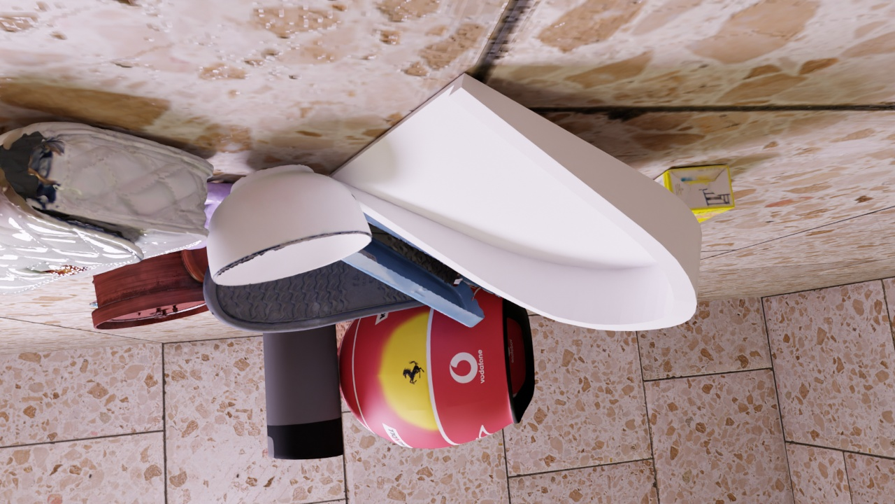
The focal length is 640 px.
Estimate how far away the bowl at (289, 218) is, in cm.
45.5
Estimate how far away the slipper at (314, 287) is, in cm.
63.5
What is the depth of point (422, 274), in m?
0.571
